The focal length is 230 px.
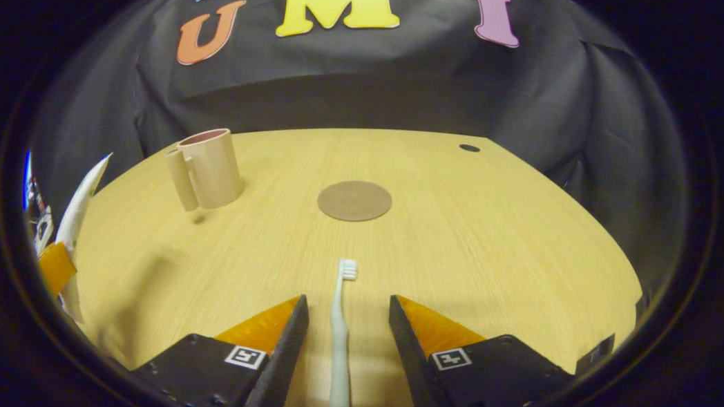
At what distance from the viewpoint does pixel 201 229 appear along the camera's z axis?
22.9cm

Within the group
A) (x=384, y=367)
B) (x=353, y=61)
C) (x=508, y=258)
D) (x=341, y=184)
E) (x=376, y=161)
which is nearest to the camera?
(x=384, y=367)

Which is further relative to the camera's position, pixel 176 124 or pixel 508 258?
pixel 176 124

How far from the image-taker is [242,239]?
0.222m

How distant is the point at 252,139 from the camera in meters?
0.560

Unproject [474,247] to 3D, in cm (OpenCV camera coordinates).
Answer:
(12.8, 5.6, 22.6)

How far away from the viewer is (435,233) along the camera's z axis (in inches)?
9.72

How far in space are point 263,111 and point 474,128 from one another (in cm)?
68.0

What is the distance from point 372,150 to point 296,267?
362mm

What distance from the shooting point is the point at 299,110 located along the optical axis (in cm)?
60.4

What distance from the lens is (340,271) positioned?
0.620ft

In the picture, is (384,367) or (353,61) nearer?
(384,367)

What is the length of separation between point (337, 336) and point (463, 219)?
0.222 metres

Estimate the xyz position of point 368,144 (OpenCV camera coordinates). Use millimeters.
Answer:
(17, -163, 521)

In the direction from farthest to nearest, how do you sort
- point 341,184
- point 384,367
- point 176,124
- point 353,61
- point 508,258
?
point 176,124
point 353,61
point 341,184
point 508,258
point 384,367

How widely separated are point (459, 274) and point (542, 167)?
83.7 centimetres

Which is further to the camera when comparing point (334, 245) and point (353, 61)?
point (353, 61)

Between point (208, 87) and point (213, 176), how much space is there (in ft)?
1.928

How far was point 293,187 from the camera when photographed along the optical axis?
332 millimetres

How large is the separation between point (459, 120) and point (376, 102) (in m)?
0.269

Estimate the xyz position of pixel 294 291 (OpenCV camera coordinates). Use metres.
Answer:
(-0.057, 0.086, 0.172)

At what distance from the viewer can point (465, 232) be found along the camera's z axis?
24.9 cm

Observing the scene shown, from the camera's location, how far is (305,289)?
17.4 cm
